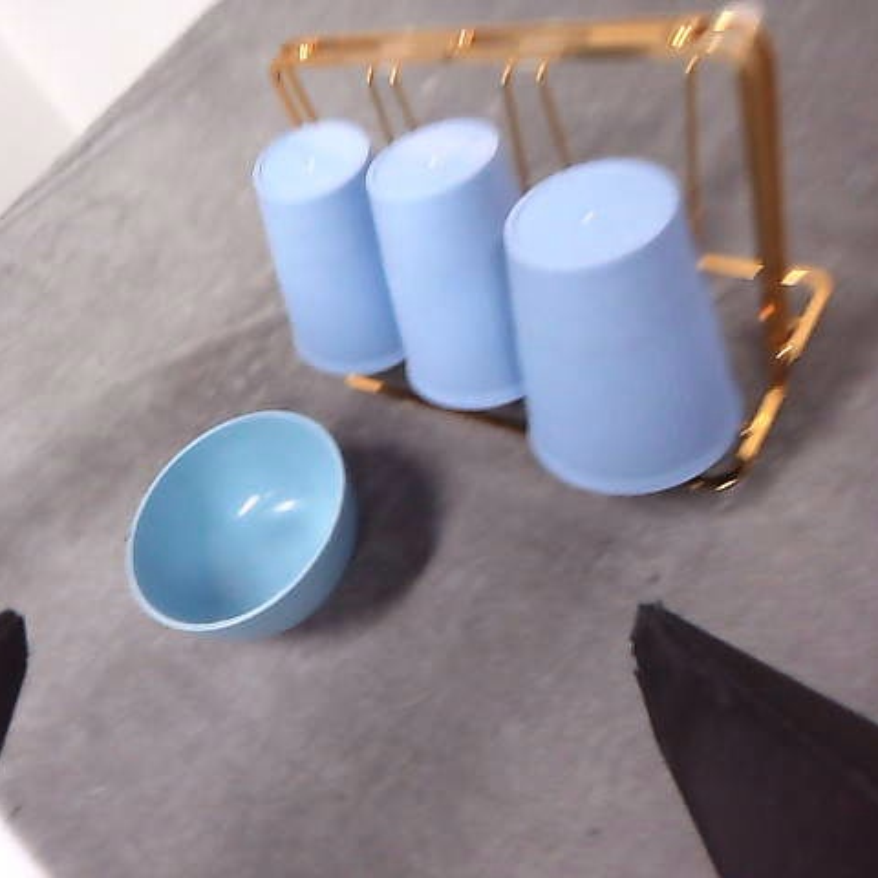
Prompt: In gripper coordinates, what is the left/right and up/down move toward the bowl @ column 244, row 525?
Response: 1.8 inches left, then 5.2 inches down

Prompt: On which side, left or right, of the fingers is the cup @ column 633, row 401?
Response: right

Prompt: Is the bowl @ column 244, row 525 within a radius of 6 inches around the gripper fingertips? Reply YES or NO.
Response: NO

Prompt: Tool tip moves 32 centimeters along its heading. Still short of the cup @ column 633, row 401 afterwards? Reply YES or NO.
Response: NO

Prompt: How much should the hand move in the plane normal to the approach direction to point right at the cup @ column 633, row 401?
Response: 4.3 inches right, then 0.9 inches down

